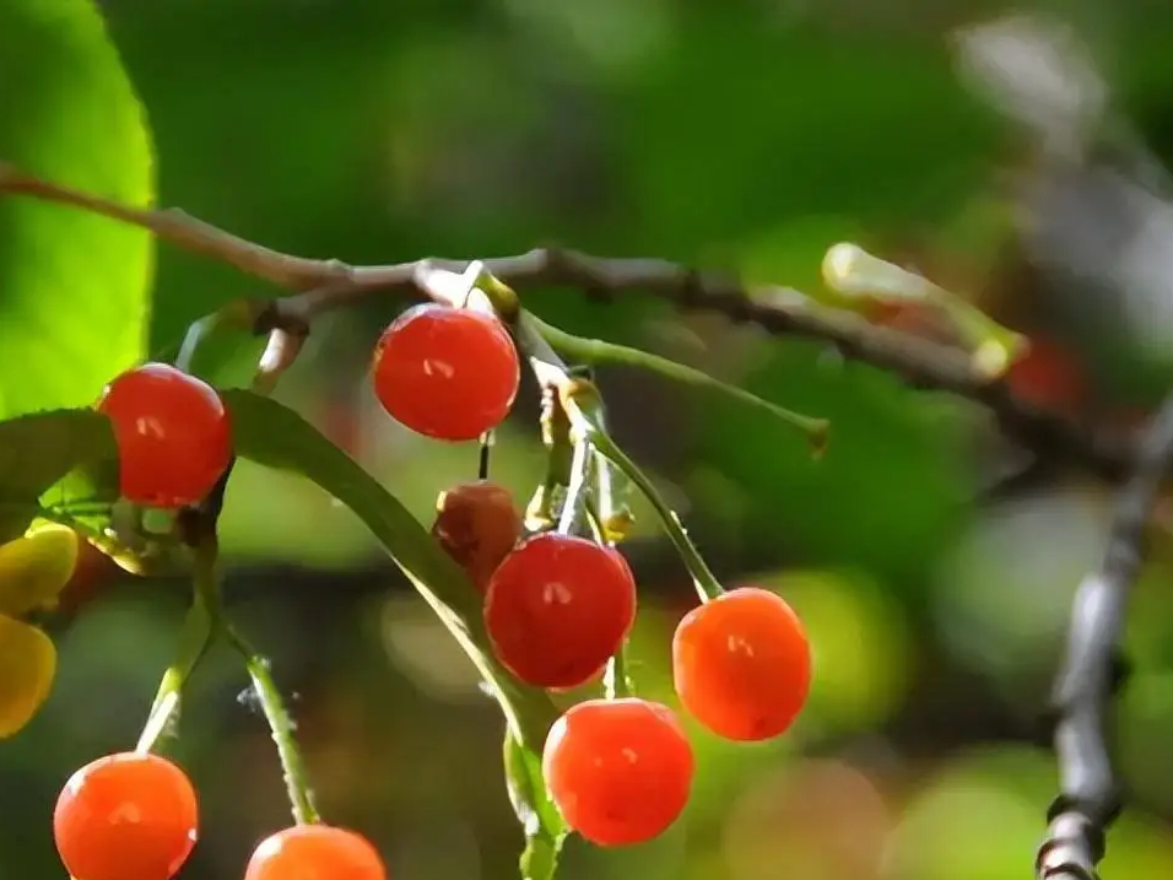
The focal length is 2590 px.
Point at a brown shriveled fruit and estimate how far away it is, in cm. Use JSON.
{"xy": [477, 527], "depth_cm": 16.4}
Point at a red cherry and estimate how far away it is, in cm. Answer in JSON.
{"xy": [742, 664], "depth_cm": 15.7}
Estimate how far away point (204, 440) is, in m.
0.147
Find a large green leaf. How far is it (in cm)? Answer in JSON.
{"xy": [446, 598], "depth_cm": 15.5}
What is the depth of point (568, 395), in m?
0.156
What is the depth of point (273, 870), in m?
0.158
